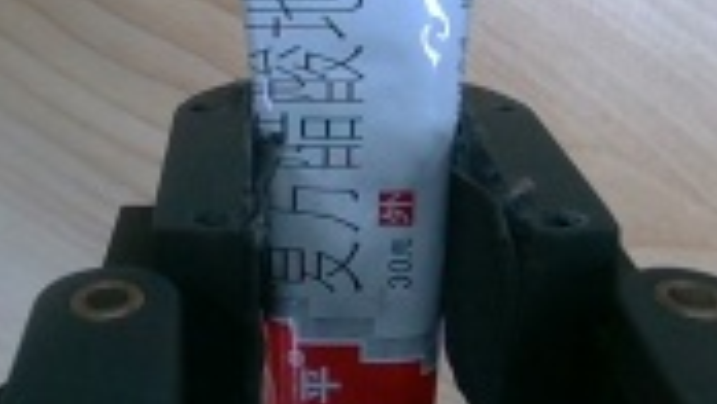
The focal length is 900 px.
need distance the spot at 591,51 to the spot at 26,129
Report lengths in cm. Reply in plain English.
It's about 13 centimetres.
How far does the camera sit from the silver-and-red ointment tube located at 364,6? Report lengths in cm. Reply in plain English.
Around 9 centimetres.
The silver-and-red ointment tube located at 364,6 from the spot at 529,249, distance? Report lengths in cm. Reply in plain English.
Just about 3 centimetres.
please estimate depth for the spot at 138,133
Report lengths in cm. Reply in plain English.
It's roughly 21 centimetres from the lens.
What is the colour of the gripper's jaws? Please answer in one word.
Black
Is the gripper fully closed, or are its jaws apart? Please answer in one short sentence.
The gripper's jaws are apart, with an item between them.
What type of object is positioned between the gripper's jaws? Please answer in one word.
Tube
